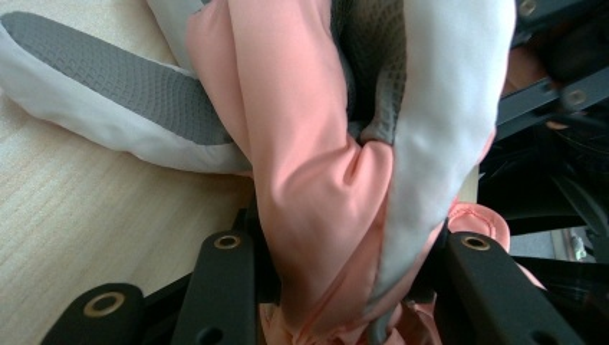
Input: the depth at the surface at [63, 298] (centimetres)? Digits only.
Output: 8.0
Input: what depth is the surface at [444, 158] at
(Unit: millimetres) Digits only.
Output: 64
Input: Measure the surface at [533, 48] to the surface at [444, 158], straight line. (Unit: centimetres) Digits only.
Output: 17.7
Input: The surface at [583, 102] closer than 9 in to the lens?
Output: yes
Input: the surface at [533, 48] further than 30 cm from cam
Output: no
